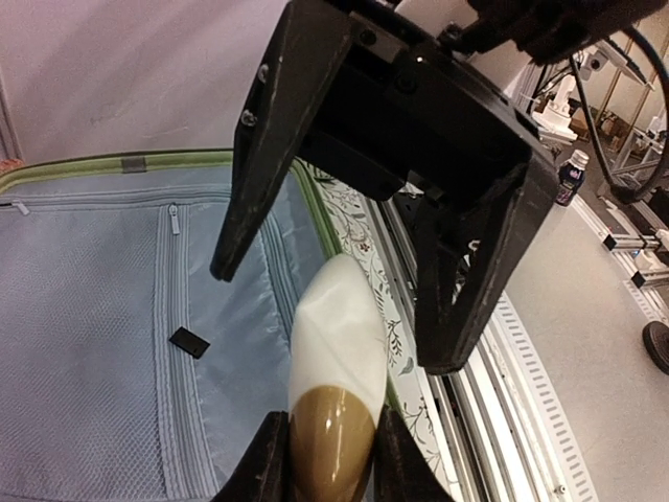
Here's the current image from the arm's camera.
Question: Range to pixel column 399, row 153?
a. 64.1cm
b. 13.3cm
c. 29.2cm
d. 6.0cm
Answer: b

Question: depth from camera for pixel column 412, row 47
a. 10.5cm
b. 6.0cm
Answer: a

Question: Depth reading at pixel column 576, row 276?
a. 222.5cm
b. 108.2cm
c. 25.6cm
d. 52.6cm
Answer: d

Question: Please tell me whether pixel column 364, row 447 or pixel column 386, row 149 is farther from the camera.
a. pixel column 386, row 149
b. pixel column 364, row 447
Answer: a

